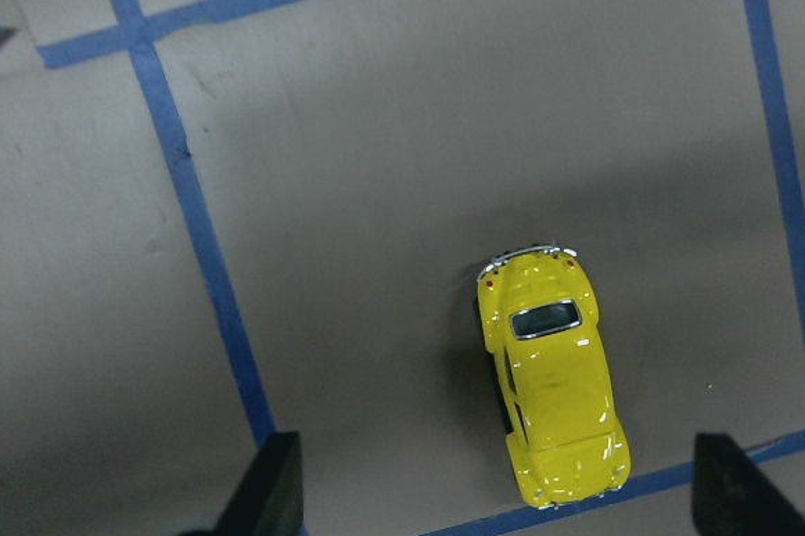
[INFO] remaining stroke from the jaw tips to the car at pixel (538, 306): 0.09m
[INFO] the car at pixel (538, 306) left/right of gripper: Right
